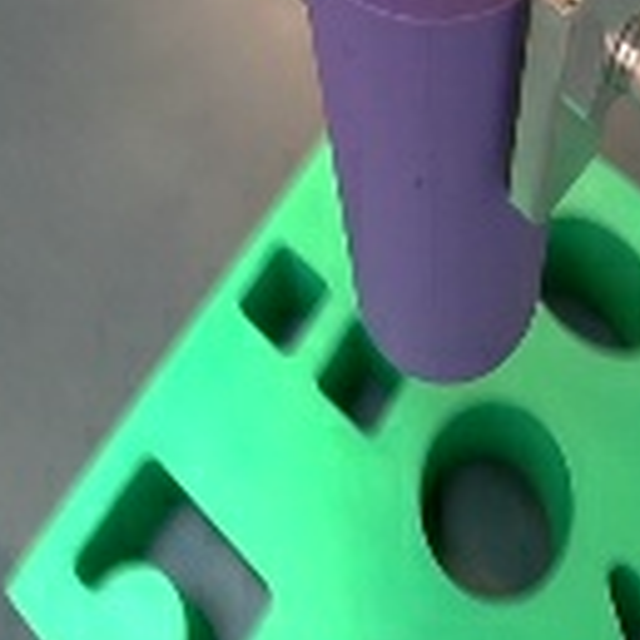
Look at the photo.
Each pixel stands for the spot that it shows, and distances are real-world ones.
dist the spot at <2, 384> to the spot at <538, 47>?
312 mm
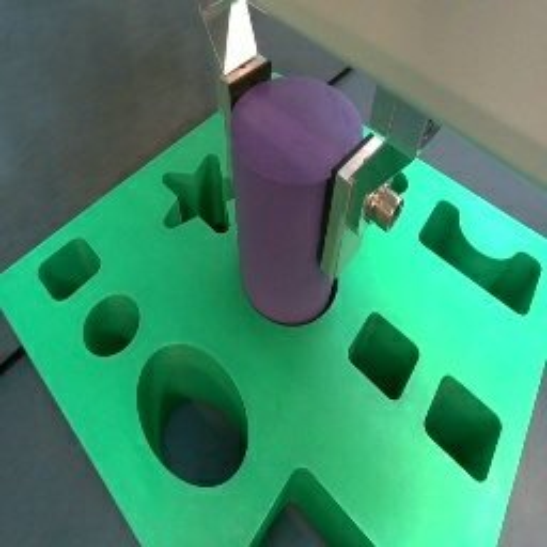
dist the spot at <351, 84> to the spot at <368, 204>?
306 mm
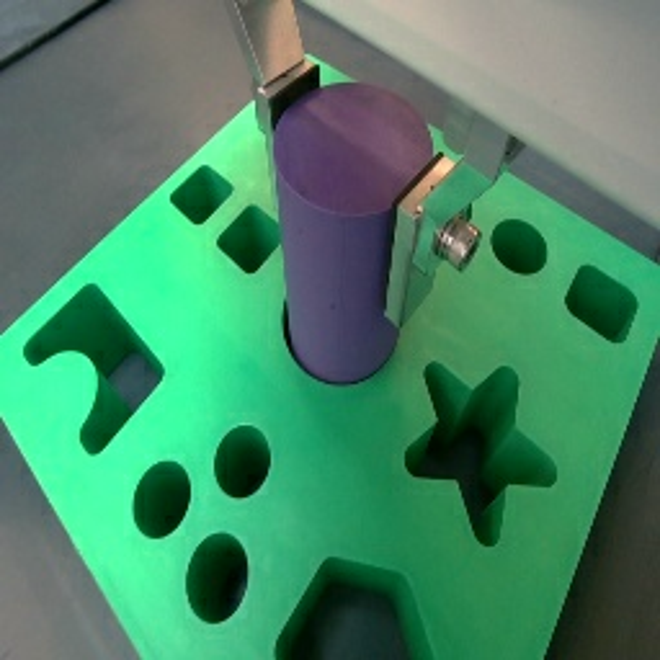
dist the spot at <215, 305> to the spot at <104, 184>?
176 mm
